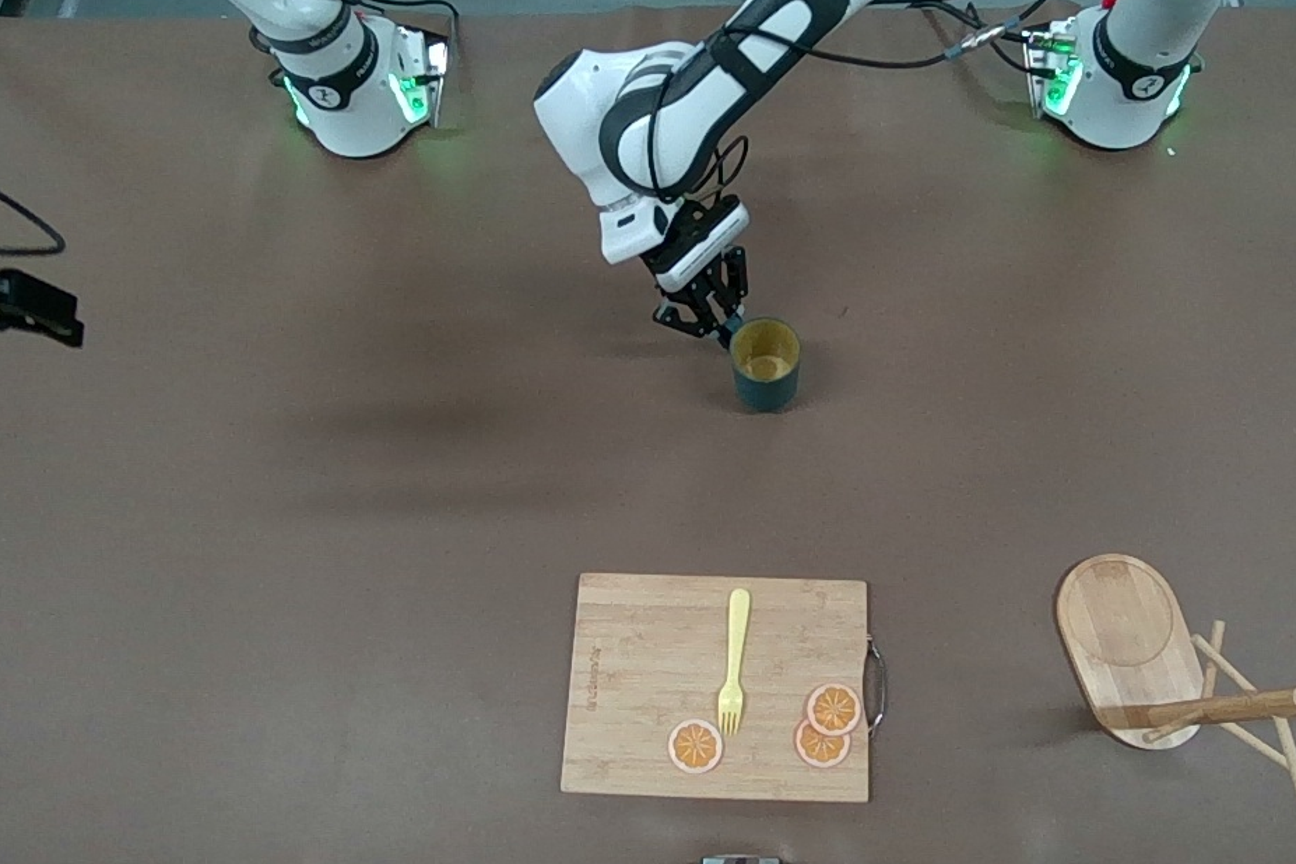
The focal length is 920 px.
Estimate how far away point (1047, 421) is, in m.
1.136
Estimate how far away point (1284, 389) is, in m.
1.152
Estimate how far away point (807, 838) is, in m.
0.966
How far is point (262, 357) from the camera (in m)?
1.187
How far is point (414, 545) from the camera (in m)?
1.097
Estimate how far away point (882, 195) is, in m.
1.256
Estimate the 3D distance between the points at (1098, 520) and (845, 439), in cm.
31.3
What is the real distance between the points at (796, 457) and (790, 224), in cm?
33.0
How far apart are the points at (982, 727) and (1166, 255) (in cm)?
66.5
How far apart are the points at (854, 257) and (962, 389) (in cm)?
22.8
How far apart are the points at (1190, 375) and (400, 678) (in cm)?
102.0
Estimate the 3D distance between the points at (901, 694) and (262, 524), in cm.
77.8
